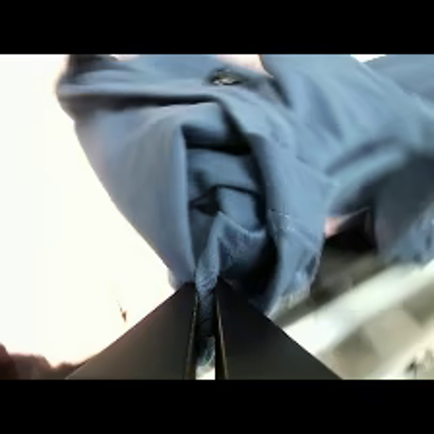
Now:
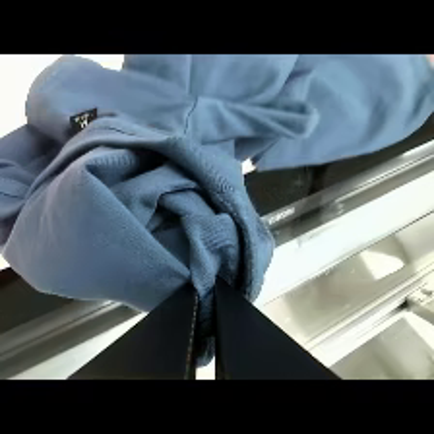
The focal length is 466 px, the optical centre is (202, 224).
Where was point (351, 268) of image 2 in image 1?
[362, 345]
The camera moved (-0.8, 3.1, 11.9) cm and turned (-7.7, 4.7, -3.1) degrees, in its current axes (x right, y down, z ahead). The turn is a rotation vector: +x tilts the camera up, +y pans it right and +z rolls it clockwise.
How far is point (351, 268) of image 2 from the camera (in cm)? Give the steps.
In image 1: (362, 345)
Lens distortion: small
Without the rotation = (362, 345) rotated by (7.7, -4.7, 3.1) degrees = (312, 285)
Shift in x = 312 - 351 = -39 px
Pixels from centre = 312 - 202 = 110 px
Depth = (focal length * move right - pixels from centre * move ahead) / shift = (466 * (-0.8) - 110 * 11.9) / (-39) = (-372.8 - 1309) / (-39) = -1681.8 / (-39) = 43.1 cm
